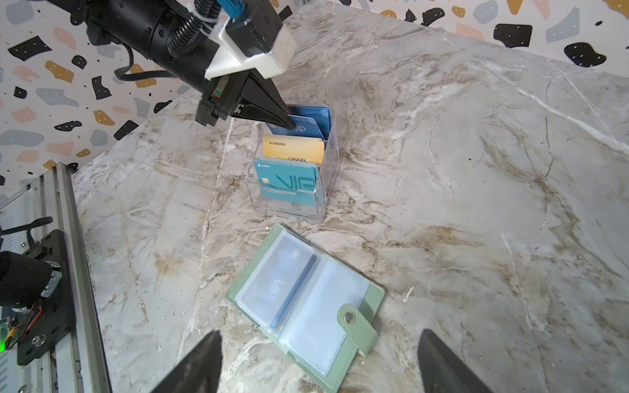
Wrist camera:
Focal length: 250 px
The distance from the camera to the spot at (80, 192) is 0.496 m.
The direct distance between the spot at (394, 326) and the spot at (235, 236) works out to 0.225 m.
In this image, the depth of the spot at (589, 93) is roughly 0.316 m.
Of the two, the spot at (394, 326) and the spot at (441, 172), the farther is the spot at (441, 172).
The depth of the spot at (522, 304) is 0.224 m.
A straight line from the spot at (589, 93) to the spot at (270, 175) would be 0.426 m long.
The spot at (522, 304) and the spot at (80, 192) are 0.709 m apart.
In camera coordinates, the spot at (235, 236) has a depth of 0.346 m.
